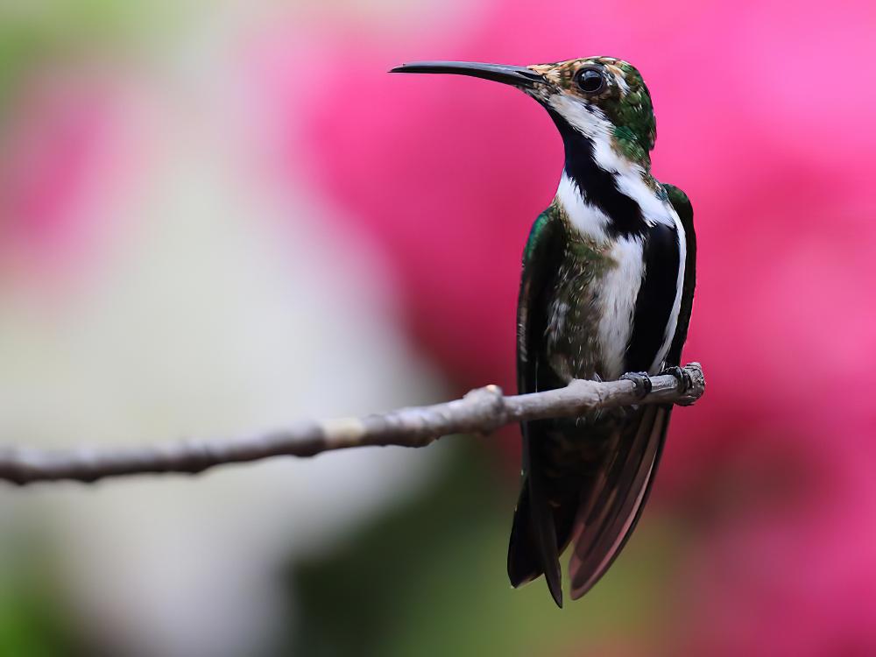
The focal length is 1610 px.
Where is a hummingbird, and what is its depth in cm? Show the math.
Location: (593, 315)
Opposite edges: (580, 596), (602, 57)
Size in pixels = √((602 - 580)² + (596 - 57)²) = 539 px
True size ≈ 8.9 cm
Depth = focal length × true size / size in pixels = 1610 × 8.9 / 539 = 26.6 cm
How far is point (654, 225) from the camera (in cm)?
25.8
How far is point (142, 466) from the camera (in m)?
0.163
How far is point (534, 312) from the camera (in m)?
0.275
